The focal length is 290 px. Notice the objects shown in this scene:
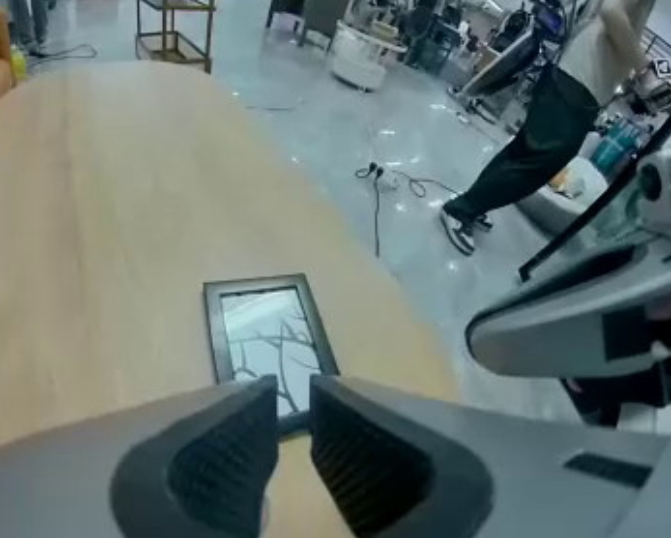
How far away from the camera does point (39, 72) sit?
0.948 m

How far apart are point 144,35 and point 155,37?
0.268 ft

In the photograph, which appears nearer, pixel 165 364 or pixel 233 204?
pixel 165 364

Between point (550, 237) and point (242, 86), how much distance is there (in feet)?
7.237

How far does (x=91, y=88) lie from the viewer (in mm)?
374

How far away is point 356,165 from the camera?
137.6cm

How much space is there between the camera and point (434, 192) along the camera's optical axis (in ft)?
4.927

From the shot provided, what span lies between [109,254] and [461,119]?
10.234 feet

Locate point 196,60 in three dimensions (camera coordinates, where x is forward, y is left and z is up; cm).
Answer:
(113.2, 67.6, 104.5)

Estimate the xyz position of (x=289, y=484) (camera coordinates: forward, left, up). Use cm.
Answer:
(21.2, 3.2, -17.7)

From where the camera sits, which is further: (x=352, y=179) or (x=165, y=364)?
(x=352, y=179)

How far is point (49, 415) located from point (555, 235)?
7.834 ft

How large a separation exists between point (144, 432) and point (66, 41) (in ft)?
9.310

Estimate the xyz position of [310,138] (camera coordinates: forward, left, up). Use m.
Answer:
(1.372, 0.115, 0.657)

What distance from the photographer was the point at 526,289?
5.23 inches

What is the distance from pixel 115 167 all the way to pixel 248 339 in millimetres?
293

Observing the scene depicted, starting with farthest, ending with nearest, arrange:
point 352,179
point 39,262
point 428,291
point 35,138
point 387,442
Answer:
1. point 352,179
2. point 428,291
3. point 35,138
4. point 39,262
5. point 387,442

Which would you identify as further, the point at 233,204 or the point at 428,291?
the point at 428,291

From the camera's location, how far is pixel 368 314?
1.093 ft

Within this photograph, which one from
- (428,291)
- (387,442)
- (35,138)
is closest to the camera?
(387,442)

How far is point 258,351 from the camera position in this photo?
10.06 inches

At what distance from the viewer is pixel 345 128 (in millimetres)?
1577

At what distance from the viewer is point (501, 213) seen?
166.4 centimetres
